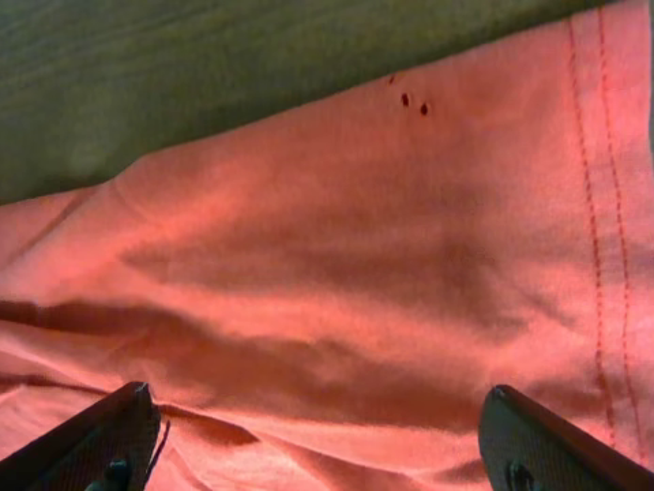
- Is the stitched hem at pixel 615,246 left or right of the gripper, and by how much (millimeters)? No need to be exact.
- Right: 77 mm.
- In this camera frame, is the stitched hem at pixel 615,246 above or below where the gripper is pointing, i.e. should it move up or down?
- Up.
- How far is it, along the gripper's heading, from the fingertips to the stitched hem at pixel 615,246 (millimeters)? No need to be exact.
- 32 mm.
